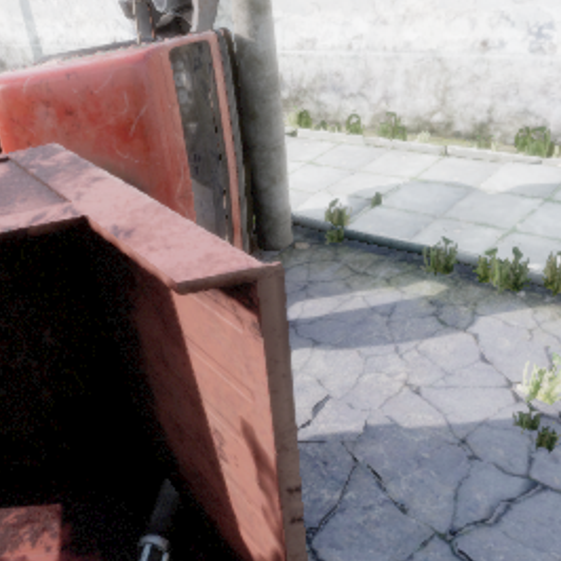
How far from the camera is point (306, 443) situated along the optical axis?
21.0 feet

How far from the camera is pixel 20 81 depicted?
6.55 metres

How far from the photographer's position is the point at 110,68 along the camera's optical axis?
6547 millimetres

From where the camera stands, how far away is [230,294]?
329 cm

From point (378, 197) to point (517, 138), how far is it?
8.98ft

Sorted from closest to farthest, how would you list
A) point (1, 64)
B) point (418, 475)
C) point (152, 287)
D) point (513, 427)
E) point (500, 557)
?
point (152, 287), point (500, 557), point (418, 475), point (513, 427), point (1, 64)

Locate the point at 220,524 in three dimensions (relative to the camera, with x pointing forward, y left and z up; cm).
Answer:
(488, 46, -185)

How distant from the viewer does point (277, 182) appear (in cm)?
940

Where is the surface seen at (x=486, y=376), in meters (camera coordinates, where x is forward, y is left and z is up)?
(7.18, -1.97, -1.02)

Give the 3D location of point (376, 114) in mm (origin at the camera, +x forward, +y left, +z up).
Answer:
(13525, -1582, 2886)

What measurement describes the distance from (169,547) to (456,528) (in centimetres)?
229

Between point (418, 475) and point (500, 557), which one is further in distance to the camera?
point (418, 475)

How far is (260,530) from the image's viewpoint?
419 centimetres

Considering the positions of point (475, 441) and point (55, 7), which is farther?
point (55, 7)

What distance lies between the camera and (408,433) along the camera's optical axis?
21.1 feet

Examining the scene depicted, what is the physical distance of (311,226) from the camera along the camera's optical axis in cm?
1041

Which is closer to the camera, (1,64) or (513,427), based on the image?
(513,427)

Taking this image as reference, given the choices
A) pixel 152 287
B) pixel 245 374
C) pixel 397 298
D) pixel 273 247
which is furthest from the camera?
pixel 273 247

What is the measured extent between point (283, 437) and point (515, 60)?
31.9 feet

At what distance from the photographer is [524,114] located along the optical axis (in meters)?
12.0

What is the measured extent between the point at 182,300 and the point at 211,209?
441 centimetres

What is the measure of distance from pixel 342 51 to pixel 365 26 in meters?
0.63

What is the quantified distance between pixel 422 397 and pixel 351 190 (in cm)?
504
